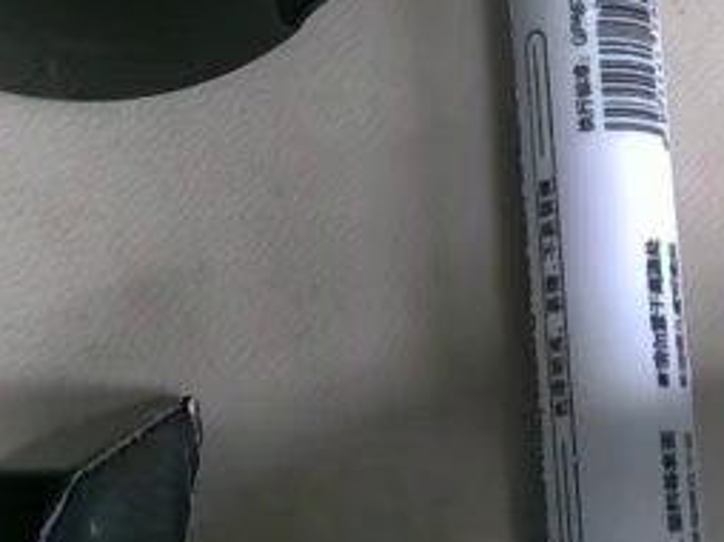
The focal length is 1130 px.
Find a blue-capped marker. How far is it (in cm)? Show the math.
Position in the image: (611, 306)
Edges: (534, 354), (684, 343)
Apparent size = √((684 − 534)² + (354 − 343)²) = 150 px
Real size ≈ 1.4 cm
Depth = focal length × real size ÷ apparent size = 1130 × 1.4 ÷ 150 = 10.5 cm
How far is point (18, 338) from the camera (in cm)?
10.4
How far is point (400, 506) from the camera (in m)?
0.105
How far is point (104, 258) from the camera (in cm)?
10.6
